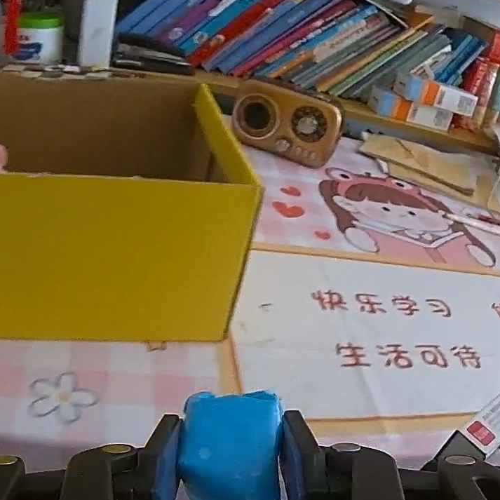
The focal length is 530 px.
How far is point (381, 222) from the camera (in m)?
0.568
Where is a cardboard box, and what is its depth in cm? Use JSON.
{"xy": [115, 228], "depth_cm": 28.1}
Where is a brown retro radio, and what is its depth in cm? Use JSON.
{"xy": [290, 123], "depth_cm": 62.3}
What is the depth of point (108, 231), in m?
0.281
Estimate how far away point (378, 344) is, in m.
0.393
